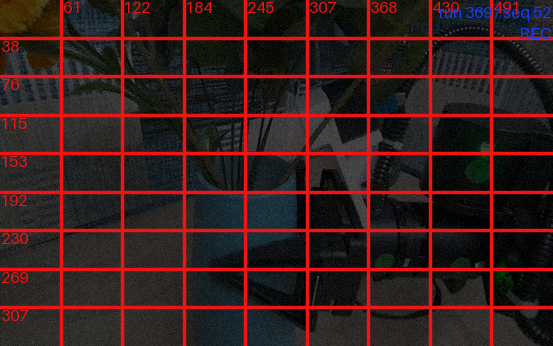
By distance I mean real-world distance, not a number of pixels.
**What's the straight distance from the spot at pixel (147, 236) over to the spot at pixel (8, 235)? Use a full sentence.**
As the crow flies, the spot at pixel (147, 236) to the spot at pixel (8, 235) is 20.2 cm.

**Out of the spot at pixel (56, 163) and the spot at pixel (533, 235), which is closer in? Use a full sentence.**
Comparing the spot at pixel (56, 163) and the spot at pixel (533, 235), the smaller distance from the camera belongs to the spot at pixel (533, 235).

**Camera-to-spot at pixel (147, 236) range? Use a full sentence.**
From the viewpoint of this photo, the spot at pixel (147, 236) is 52.6 cm away.

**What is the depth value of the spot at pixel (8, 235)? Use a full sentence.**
The distance from the camera to the spot at pixel (8, 235) is 49.3 cm.

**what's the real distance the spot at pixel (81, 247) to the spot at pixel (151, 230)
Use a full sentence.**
A straight line from the spot at pixel (81, 247) to the spot at pixel (151, 230) would be 10.2 cm long.

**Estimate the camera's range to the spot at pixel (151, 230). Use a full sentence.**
The depth of the spot at pixel (151, 230) is 54.0 cm.

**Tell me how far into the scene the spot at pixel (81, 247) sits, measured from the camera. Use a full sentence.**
The spot at pixel (81, 247) lies at roughly 49.3 cm from the camera.

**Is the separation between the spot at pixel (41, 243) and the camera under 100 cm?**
Yes.

